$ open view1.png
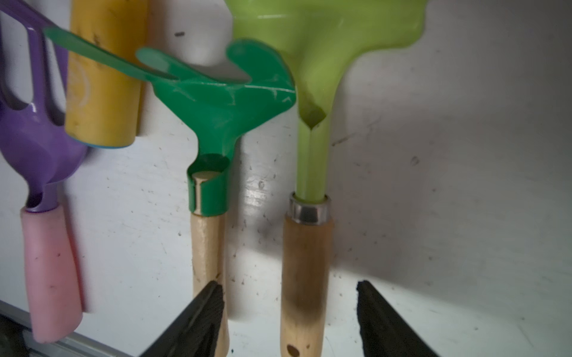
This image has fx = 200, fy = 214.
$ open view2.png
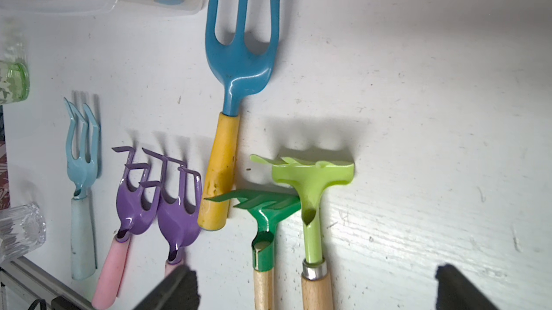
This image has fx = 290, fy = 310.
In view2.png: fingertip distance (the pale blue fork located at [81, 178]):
41.1 cm.
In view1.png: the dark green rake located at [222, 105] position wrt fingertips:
Left by 2.8 cm, up by 7.5 cm and forward by 2.9 cm.
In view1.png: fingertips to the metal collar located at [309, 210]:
Right by 1.0 cm, up by 3.7 cm and forward by 0.9 cm.
